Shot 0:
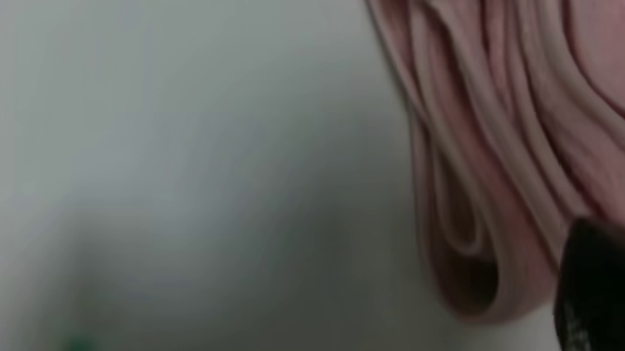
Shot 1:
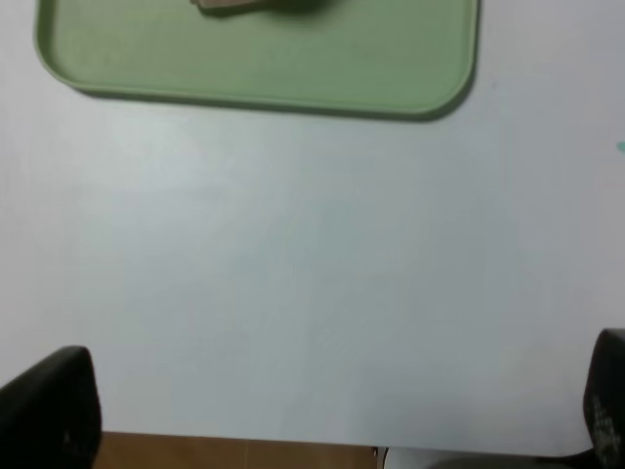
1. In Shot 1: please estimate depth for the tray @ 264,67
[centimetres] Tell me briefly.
Depth: 37.5 centimeters.
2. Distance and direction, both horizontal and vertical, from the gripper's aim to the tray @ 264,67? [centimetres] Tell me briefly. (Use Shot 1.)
Go 3.5 centimeters to the left and 2.8 centimeters up.
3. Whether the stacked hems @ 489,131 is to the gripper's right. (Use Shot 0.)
yes
